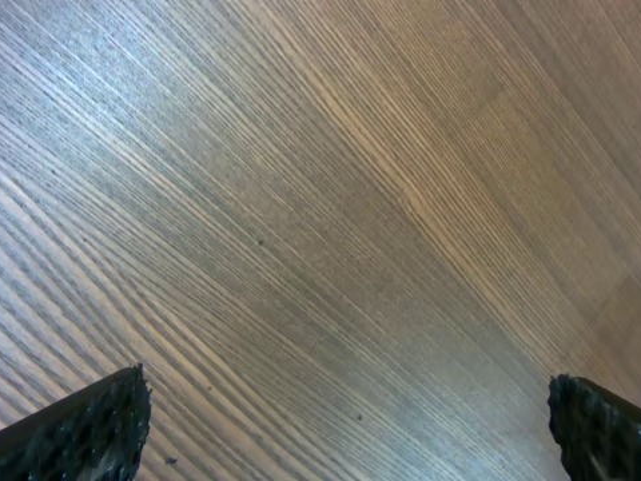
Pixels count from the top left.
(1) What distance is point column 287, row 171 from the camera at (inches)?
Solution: 8.6 inches
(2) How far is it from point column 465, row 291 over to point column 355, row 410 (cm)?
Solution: 9.2 centimetres
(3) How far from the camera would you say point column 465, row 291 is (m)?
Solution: 0.249 metres
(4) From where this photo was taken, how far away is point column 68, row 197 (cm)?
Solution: 19.3 centimetres
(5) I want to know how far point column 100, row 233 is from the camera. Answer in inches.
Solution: 7.8 inches
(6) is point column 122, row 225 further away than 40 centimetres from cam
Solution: no
